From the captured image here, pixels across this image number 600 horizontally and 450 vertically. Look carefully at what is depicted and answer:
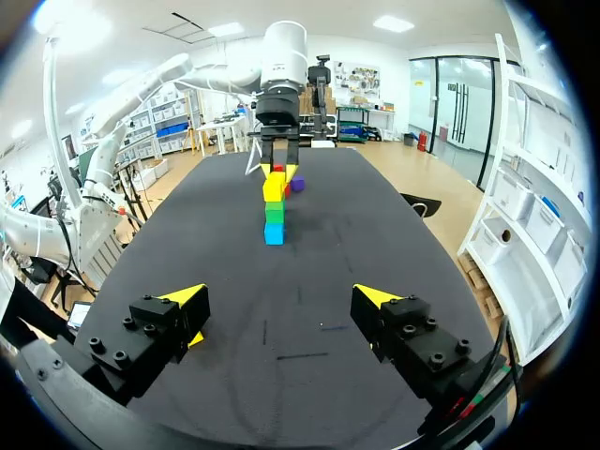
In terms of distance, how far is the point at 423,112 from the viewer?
3392mm

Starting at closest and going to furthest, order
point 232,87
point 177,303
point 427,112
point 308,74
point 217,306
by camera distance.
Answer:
point 177,303
point 217,306
point 232,87
point 308,74
point 427,112

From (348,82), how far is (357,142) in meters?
1.543

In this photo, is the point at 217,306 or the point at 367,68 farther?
the point at 367,68

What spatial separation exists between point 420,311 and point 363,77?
5099mm

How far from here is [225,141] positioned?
376.8 cm

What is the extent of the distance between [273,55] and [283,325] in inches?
18.34

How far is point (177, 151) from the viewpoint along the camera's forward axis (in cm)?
406.0

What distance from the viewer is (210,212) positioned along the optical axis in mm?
447

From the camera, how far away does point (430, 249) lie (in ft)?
1.002

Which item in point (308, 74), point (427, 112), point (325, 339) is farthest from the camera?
point (427, 112)

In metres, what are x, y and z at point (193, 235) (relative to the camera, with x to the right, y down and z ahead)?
(-0.192, 0.037, 0.377)

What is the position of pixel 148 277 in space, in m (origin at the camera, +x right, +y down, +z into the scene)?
(-0.249, 0.106, 0.282)

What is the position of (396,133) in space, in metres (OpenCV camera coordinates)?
(2.754, -2.131, 4.128)

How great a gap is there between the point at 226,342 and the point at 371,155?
353.0 cm

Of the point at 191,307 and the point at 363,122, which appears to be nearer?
the point at 191,307

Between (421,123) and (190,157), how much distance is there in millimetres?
5285

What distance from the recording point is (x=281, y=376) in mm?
166

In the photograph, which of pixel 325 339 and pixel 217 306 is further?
pixel 217 306

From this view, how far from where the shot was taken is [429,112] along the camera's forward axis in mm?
3167

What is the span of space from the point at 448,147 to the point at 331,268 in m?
4.504

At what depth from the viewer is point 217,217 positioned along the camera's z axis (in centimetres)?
42.4

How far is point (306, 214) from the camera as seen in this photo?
42.2 cm
